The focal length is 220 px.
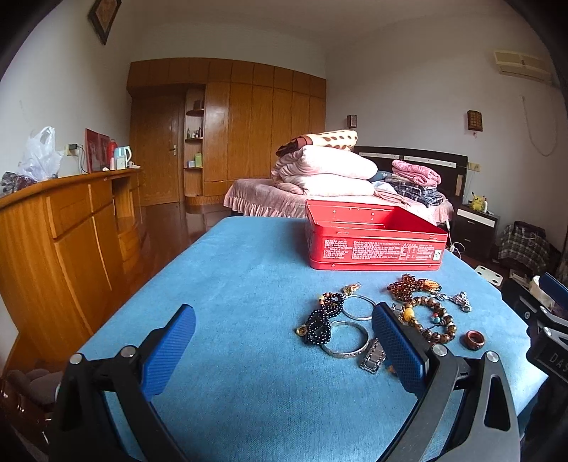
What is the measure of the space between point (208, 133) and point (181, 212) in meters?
1.309

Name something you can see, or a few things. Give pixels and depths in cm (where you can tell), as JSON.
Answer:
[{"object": "wooden dresser", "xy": [64, 227]}, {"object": "blue cloth table", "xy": [230, 284], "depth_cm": 27.9}]

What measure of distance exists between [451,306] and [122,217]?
2104mm

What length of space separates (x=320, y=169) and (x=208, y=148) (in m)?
2.511

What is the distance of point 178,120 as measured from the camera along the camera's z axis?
305.3cm

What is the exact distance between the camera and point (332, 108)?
3.541m

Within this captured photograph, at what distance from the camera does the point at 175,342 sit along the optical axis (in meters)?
0.081

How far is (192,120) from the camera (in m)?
2.974

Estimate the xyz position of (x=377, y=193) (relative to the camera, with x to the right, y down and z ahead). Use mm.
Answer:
(717, -373, 1548)

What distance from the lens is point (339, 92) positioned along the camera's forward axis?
3.286 m

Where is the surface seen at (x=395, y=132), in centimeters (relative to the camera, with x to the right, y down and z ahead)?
(158.7, -157.3, 253.5)

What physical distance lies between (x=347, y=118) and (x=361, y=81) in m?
0.753

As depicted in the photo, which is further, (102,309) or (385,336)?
(102,309)

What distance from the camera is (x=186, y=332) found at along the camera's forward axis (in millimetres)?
94

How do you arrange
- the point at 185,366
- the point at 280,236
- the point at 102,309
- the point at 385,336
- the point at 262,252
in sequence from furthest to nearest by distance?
the point at 102,309
the point at 280,236
the point at 262,252
the point at 185,366
the point at 385,336

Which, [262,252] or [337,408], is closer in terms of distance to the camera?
[337,408]

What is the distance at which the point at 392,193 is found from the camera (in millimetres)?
1533

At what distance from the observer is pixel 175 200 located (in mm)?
3518
